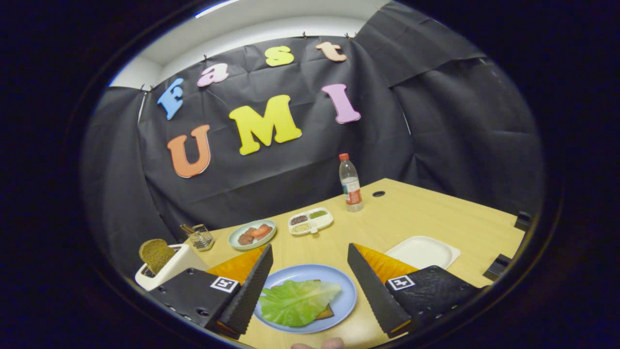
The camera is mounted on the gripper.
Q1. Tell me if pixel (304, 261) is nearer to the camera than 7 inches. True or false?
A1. False

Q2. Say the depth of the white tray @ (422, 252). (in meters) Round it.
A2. Estimated at 0.22 meters.

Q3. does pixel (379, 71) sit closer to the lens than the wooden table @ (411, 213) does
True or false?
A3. False

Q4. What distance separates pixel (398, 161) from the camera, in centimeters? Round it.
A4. It's roughly 93 centimeters from the lens.

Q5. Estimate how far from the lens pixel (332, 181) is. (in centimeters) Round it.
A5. 89 centimeters, roughly.

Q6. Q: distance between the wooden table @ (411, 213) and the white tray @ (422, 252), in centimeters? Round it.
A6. It's about 20 centimeters.

